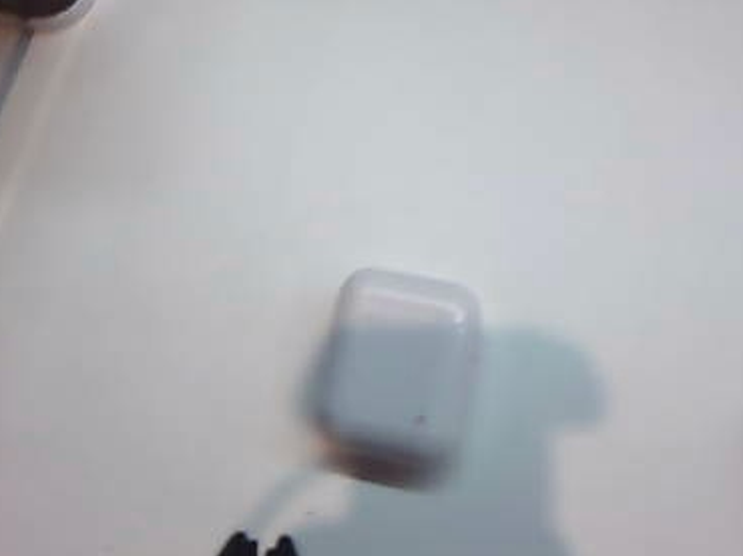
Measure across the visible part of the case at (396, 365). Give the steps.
Physical size ≈ 6.3 cm
Edge pixels: (369, 482), (417, 275)
Apparent size = √((417 - 369)² + (482 - 275)²) = 212 px
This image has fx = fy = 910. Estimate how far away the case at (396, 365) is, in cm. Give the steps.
Distance from the camera = focal length · physical size / apparent size = 910 · 6.3 / 212 = 27.0 cm
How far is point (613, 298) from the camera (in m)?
0.283
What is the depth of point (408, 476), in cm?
26.9
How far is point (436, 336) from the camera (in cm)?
26.4
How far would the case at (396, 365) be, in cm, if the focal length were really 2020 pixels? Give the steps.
Distance from the camera = focal length · physical size / apparent size = 2020 · 6.3 / 212 = 60.0 cm
